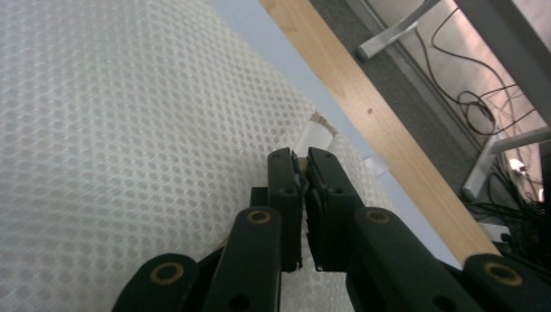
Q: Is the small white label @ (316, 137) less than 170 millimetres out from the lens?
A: yes
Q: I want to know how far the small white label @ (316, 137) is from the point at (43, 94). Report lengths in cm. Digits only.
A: 10.1
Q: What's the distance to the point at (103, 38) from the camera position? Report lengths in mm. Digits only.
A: 107
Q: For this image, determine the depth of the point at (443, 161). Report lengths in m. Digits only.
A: 1.197
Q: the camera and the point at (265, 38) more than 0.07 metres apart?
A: yes
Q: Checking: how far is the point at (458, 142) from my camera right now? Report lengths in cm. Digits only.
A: 127.8
